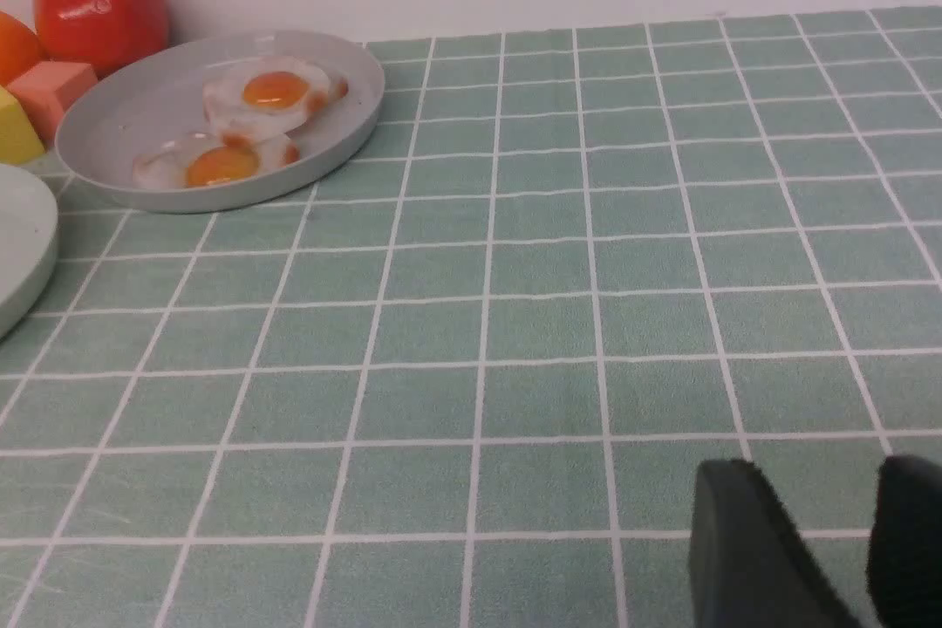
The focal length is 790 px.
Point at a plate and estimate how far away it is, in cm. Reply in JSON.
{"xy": [138, 110], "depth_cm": 49.4}
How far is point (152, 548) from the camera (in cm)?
27.1
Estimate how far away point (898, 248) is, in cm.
35.3
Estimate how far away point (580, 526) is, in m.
0.264
